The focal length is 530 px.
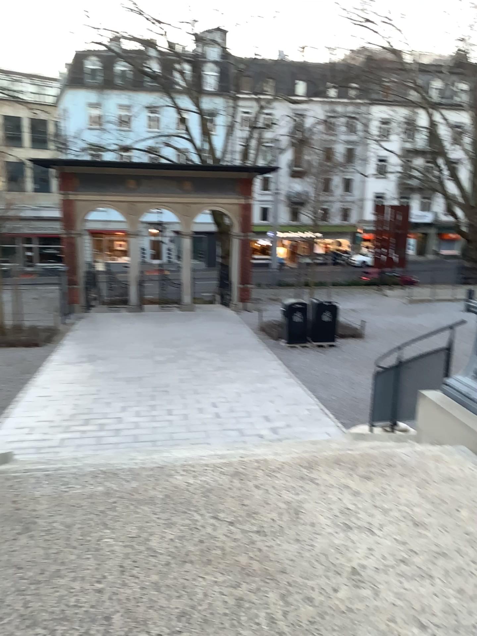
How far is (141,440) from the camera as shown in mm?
3727

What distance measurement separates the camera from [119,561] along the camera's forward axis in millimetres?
2383

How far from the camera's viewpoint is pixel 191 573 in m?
2.32

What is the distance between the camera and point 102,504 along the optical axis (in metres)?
2.85

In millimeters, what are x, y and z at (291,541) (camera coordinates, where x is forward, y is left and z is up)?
(2559, -258, -1118)

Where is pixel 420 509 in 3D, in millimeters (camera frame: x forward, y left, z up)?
(2871, -992, -1079)

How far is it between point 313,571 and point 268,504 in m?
0.58

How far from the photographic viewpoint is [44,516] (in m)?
2.73

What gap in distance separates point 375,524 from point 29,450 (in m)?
2.27

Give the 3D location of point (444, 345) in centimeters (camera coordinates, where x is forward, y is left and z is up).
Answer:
(468, -184, -30)

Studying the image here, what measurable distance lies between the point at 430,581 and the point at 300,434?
1.83m

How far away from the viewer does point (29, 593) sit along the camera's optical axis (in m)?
2.18

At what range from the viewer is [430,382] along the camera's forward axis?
4.53m

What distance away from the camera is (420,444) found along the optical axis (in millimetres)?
3719

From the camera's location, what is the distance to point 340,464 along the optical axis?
3.35 metres

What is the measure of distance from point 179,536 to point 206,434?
4.38 feet
